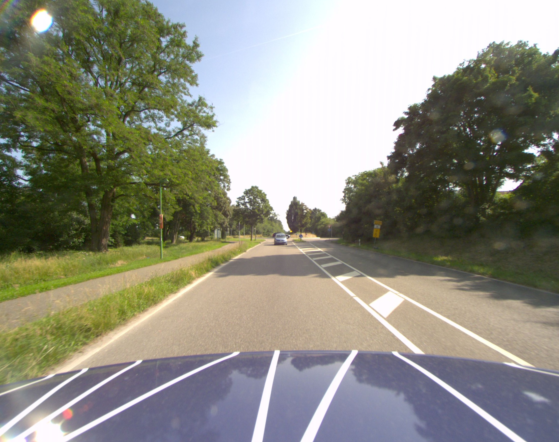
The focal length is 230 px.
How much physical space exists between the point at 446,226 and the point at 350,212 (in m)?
21.3

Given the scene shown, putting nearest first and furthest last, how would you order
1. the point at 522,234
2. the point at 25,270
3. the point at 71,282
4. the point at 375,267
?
the point at 25,270
the point at 71,282
the point at 375,267
the point at 522,234

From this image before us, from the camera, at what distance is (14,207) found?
18.9m

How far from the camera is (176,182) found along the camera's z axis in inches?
583

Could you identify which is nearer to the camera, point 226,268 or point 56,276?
point 56,276

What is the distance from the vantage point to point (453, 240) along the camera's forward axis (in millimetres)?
17272

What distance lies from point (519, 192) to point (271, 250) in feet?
58.6

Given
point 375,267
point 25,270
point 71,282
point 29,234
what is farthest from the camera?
point 29,234

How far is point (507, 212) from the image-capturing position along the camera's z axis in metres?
13.9

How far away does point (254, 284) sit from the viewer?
296 inches

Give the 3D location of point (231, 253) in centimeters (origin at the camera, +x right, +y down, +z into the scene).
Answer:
(-343, 234, 1621)

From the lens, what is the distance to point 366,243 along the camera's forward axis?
33208mm

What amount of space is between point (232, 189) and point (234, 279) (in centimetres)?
3152

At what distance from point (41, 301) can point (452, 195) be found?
95.2 ft

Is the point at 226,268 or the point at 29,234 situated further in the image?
the point at 29,234

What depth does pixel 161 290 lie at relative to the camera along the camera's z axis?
5832 mm

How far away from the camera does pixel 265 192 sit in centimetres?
4355

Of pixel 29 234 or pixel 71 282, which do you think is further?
pixel 29 234

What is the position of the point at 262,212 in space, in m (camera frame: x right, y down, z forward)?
(-3.28, -1.49, 44.63)

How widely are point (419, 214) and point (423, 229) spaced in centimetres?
200

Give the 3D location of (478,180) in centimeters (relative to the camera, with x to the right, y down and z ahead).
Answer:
(1357, -275, 1599)

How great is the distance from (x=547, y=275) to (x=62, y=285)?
17.4 m

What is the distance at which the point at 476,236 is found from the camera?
15.5 m
